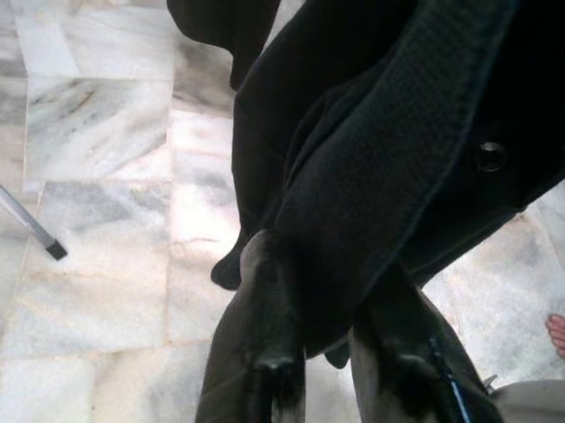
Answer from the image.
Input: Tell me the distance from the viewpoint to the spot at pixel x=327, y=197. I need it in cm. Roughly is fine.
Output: 7 centimeters
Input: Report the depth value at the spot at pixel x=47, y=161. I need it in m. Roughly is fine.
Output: 0.79 meters
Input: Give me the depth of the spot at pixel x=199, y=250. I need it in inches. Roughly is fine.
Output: 29 inches
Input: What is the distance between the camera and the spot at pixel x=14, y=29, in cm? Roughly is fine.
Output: 95 centimeters
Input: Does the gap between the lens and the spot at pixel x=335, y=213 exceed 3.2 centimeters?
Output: Yes
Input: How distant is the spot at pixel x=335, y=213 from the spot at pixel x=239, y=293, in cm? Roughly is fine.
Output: 2 centimeters
